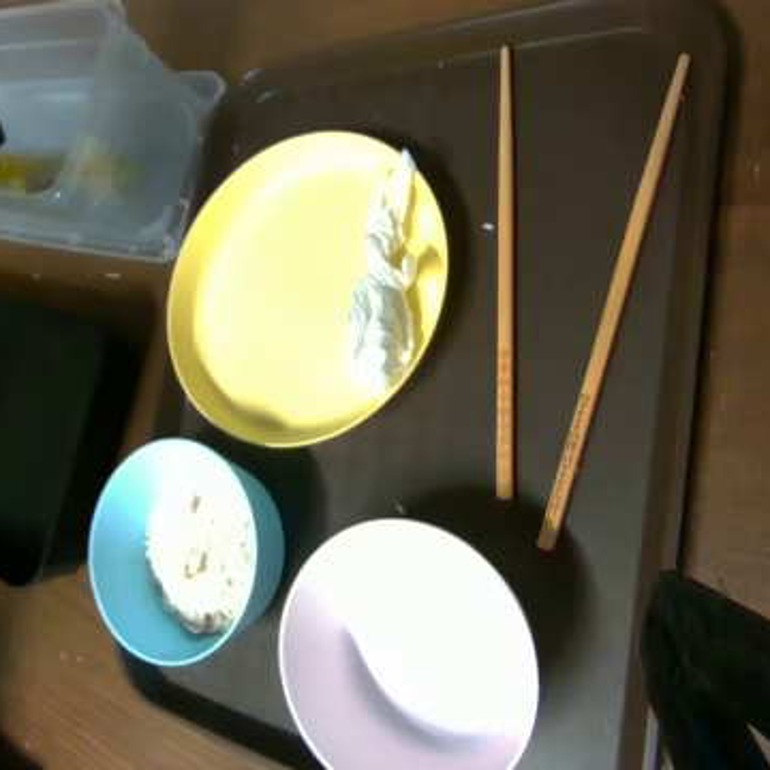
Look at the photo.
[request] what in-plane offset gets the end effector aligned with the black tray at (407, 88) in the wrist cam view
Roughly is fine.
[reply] Move the gripper 6 cm right and 6 cm up.
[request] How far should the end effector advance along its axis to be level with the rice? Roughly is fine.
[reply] It's 26 cm.
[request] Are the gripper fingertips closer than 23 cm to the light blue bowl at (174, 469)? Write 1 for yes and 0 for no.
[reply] 0
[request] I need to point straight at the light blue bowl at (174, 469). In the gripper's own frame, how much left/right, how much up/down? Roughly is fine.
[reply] The in-plane displacement from the gripper axis to the light blue bowl at (174, 469) amounts to 7 cm left and 14 cm down.
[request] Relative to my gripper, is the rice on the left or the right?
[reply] Looks like left.
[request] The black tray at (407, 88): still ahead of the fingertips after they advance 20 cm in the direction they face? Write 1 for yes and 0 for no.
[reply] 1
